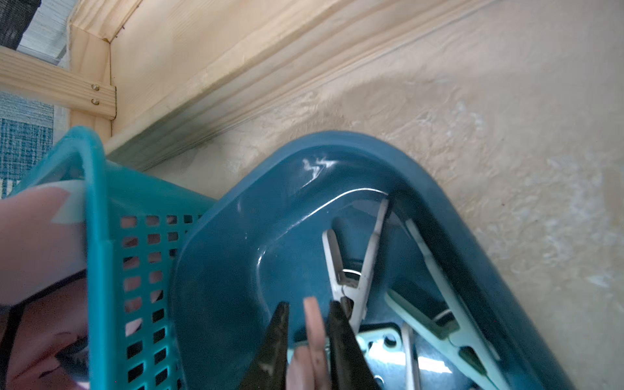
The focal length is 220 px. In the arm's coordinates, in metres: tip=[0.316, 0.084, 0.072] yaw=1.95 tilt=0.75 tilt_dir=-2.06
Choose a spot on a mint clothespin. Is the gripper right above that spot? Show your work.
Mint clothespin: at (463, 335)
Where the gripper would land: (313, 315)
Error right in the image ≈ 0.057 m
Error up in the image ≈ -0.010 m
Image right, in the arm's axes = (cos(yaw), sin(yaw)) = (cos(1.95), sin(1.95)) = (-0.370, 0.929)
Image up, in the arm's axes = (-sin(yaw), cos(yaw)) = (-0.929, -0.370)
Move = error right × image right + error up × image up = 0.057 × (-0.370, 0.929) + (-0.010) × (-0.929, -0.370) = (-0.012, 0.057) m
Goal = tip + move = (0.316, 0.084) + (-0.012, 0.057) = (0.304, 0.141) m
Distance to move = √((-0.012)² + 0.057²) = 0.058 m
Lined up (within 0.02 m)? 0.058 ≥ 0.02, so no
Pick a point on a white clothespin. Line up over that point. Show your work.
White clothespin: at (354, 270)
Where the gripper would land: (313, 315)
Error right in the image ≈ 0.000 m
Error up in the image ≈ 0.009 m
Image right, in the arm's axes = (cos(yaw), sin(yaw)) = (cos(1.95), sin(1.95)) = (-0.370, 0.929)
Image up, in the arm's axes = (-sin(yaw), cos(yaw)) = (-0.929, -0.370)
Move = error right × image right + error up × image up = 0.000 × (-0.370, 0.929) + 0.009 × (-0.929, -0.370) = (-0.008, -0.003) m
Goal = tip + move = (0.316, 0.084) + (-0.008, -0.003) = (0.308, 0.081) m
Distance to move = √((-0.008)² + (-0.003)²) = 0.009 m
Lined up before moving (within 0.02 m)? 0.009 < 0.02, so yes
